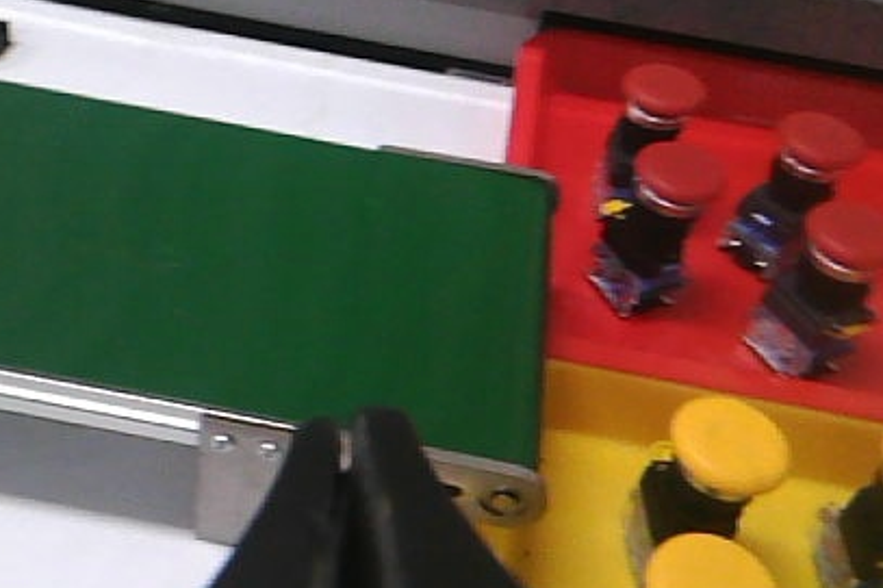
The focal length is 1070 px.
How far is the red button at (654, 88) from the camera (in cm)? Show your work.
Actual span: about 3.5 cm
Opposite edges: (623, 80), (701, 100)
Span in the image = sqrt((701 - 623)^2 + (100 - 80)^2) = 81 px
Depth = focal length * actual span / span in the image = 1070 * 3.5 / 81 = 46.2 cm
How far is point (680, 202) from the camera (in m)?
0.442
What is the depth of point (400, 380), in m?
0.362
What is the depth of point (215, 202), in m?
0.421
